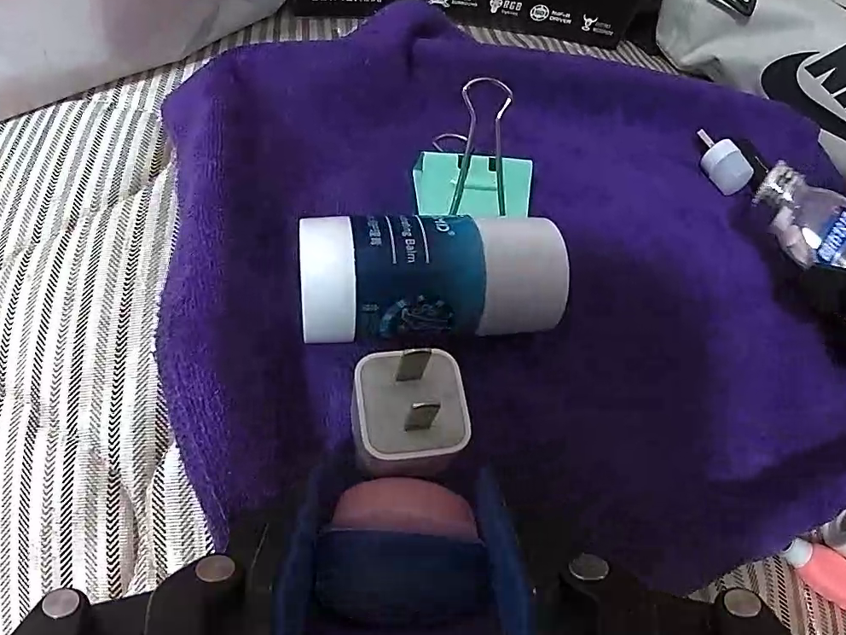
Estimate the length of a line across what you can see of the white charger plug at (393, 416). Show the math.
True size ~ 2.8 cm
Edges: (352, 420), (468, 409)
Size in the image = sqrt((468 - 352)**2 + (420 - 409)**2) = 117 px
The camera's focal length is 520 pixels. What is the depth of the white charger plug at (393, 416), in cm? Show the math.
Depth = focal length * true size / size in the image = 520 * 2.8 / 117 = 12.4 cm
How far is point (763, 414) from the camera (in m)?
0.170
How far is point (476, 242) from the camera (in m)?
0.140
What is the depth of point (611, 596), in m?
0.070
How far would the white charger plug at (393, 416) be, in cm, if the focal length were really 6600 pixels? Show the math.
Depth = focal length * true size / size in the image = 6600 * 2.8 / 117 = 157.9 cm
